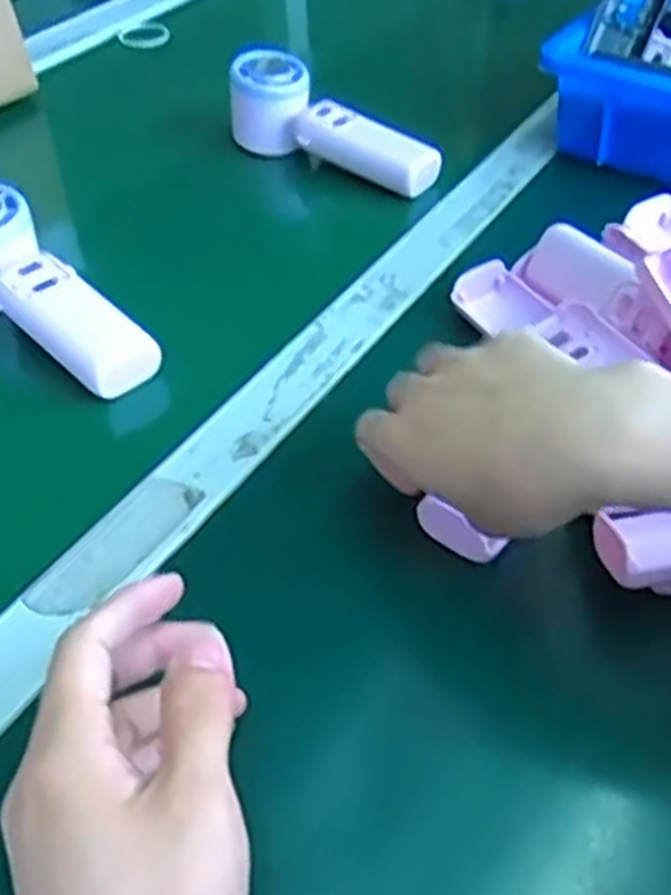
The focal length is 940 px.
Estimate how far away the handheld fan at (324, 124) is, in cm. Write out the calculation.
Opposite edges: (229, 91), (440, 152)
Physical size ≈ 15.7 cm
Apparent size = √((440 − 229)² + (152 − 91)²) = 220 px
Depth = focal length × physical size ÷ apparent size = 940 × 15.7 ÷ 220 = 67.1 cm
